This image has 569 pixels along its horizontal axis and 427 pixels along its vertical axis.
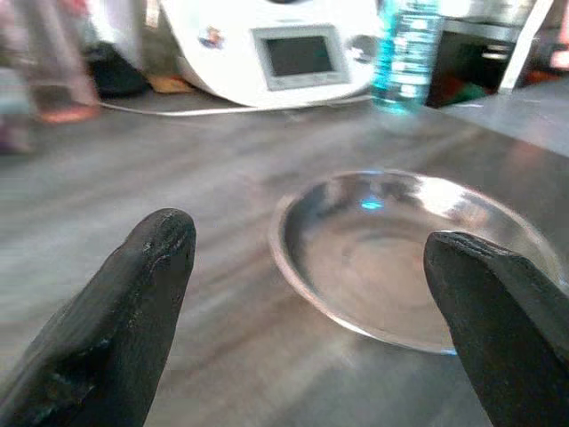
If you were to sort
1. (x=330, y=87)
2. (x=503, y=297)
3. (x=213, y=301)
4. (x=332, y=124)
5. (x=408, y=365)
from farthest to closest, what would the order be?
(x=330, y=87), (x=332, y=124), (x=213, y=301), (x=408, y=365), (x=503, y=297)

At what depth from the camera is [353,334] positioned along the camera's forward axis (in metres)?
0.177

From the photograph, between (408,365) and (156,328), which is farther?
(408,365)

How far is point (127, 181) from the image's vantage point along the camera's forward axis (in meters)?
0.292

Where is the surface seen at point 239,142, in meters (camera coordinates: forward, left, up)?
(0.361, 0.047, 0.070)

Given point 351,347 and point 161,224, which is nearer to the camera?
point 161,224

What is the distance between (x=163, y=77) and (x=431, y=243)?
1.657 ft

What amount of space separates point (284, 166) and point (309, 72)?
19.1 centimetres

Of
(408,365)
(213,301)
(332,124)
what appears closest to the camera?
(408,365)

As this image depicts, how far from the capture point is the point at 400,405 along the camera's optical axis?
0.490 ft

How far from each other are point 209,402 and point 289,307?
0.197ft

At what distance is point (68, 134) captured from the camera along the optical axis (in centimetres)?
36.1

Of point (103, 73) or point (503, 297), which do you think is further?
point (103, 73)

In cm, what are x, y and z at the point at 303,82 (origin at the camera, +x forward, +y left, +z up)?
(44.6, -2.0, 16.1)

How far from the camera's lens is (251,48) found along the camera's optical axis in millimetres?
426

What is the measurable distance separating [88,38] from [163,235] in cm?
49.5

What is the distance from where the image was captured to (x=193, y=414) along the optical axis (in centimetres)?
14.4

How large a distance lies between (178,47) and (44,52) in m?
0.153

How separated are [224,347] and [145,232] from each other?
106mm

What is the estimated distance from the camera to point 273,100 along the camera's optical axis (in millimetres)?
445

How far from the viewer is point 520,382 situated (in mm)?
65

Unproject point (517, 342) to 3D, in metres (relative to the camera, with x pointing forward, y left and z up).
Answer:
(0.066, -0.042, -0.024)

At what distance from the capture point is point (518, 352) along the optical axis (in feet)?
0.216
